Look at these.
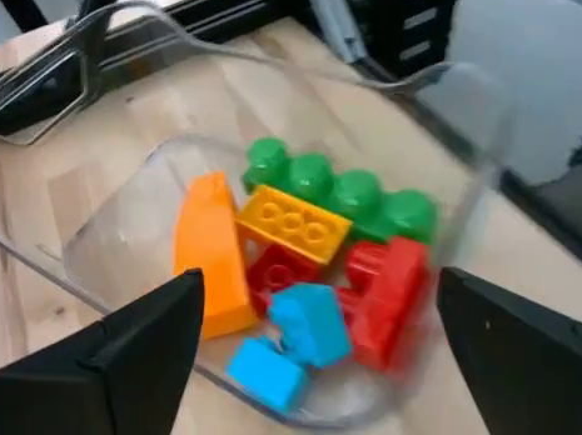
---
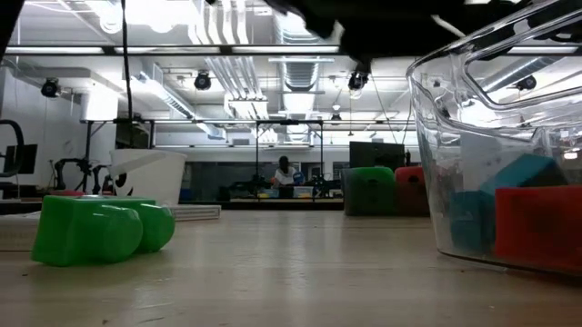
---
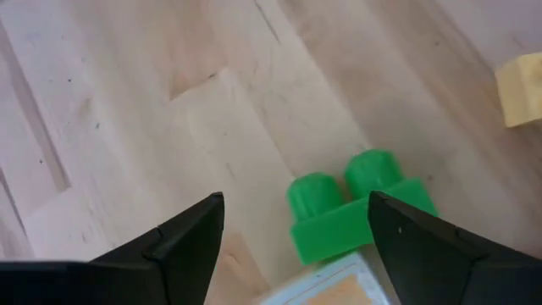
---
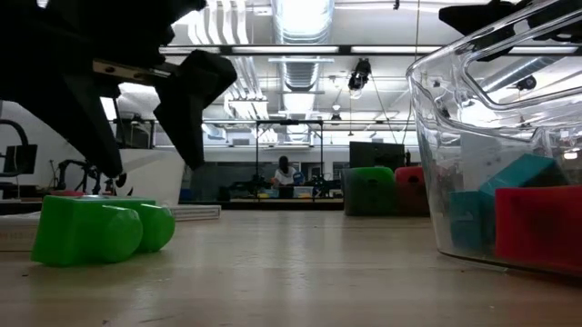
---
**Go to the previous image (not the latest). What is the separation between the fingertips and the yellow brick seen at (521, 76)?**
12.5 cm

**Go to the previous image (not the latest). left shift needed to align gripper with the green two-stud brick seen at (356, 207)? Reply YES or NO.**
NO

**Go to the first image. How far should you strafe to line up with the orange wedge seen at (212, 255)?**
Left: 5.2 cm

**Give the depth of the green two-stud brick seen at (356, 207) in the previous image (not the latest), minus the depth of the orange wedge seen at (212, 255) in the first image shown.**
-10.1 cm

